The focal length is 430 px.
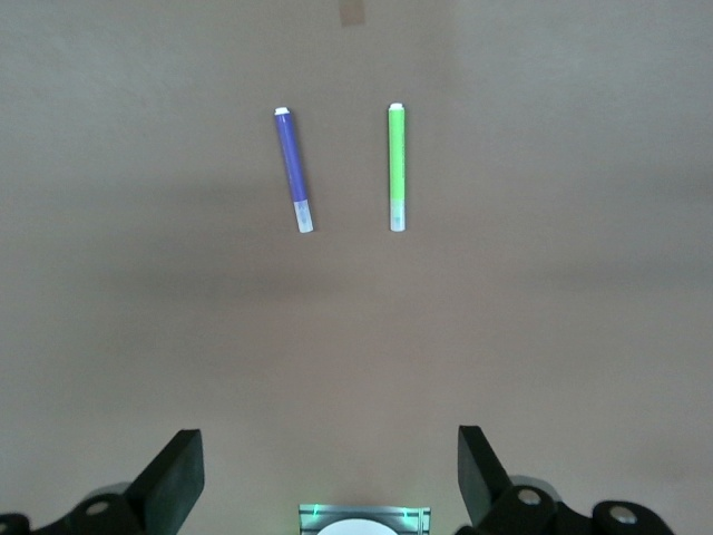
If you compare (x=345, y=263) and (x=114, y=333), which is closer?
(x=345, y=263)

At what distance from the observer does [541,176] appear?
45.8 cm

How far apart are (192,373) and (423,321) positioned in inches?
12.17

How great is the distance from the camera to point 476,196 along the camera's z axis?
1.539ft

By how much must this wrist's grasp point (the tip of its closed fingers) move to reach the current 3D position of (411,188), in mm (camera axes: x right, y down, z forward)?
(66, -153, 305)

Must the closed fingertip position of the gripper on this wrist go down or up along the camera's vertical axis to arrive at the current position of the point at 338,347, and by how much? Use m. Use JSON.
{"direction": "down", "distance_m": 0.031}

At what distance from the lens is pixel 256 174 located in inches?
18.57

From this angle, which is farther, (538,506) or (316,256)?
(316,256)

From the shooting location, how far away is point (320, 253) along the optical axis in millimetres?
499

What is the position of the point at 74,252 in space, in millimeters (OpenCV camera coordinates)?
(-342, -24, 512)

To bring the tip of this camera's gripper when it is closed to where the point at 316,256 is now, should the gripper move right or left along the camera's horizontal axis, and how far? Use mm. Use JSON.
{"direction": "left", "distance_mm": 39}

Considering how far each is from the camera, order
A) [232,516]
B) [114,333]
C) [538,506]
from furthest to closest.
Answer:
[232,516] → [114,333] → [538,506]

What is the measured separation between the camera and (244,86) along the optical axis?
44.1 cm

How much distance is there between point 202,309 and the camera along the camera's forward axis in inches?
20.90

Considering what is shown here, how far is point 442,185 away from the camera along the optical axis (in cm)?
46.7

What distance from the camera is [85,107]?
454 mm

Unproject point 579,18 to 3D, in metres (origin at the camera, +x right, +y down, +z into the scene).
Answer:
(0.209, -0.241, 0.406)

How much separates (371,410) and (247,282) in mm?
233

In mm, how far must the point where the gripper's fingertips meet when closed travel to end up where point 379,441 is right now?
458

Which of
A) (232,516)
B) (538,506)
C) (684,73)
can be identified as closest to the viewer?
(538,506)

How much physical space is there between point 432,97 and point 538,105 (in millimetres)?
107

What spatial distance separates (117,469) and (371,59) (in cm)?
65.4

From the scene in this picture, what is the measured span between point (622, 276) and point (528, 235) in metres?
0.122

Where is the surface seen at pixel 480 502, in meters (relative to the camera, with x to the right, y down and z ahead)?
(0.034, 0.065, 0.121)

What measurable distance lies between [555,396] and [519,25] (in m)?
0.431

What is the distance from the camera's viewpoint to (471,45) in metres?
0.418

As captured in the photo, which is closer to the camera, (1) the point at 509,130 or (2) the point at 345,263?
(1) the point at 509,130
